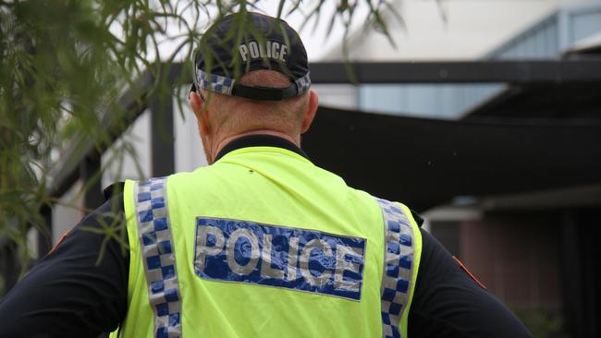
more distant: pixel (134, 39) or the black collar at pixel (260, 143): the black collar at pixel (260, 143)
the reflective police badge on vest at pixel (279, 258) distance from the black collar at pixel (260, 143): 0.22 metres
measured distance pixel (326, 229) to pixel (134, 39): 0.61 metres
